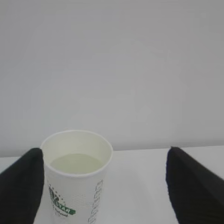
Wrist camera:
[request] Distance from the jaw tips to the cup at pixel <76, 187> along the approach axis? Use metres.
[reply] About 0.09 metres.
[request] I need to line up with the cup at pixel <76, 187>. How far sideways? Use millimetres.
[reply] 27 millimetres to the left.
